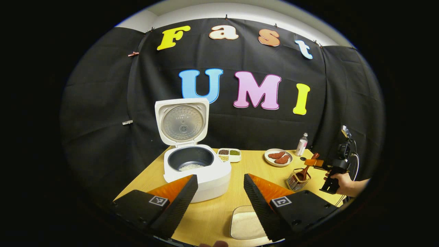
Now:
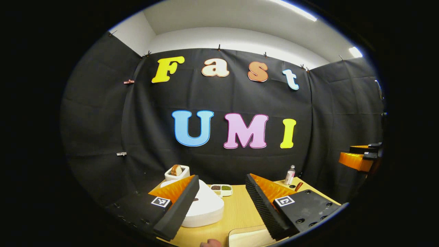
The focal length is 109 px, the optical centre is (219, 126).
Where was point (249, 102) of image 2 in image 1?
[260, 63]
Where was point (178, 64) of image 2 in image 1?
[184, 32]
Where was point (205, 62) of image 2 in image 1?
[213, 28]
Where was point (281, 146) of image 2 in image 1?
[294, 111]
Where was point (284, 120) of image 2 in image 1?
[298, 84]
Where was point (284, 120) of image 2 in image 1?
[297, 85]
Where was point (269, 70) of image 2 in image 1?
[281, 38]
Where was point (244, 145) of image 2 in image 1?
[255, 105]
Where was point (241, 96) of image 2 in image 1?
[252, 56]
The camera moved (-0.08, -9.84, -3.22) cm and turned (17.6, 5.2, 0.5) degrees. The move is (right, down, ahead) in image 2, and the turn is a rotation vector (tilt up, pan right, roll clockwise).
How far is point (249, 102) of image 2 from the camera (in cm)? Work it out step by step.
Match in image 1: (260, 63)
Lens distortion: too large to triangulate
Estimated depth ≈ 82.3 cm
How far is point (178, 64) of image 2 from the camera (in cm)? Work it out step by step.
Match in image 1: (184, 32)
Lens distortion: too large to triangulate
Estimated depth ≈ 81.4 cm
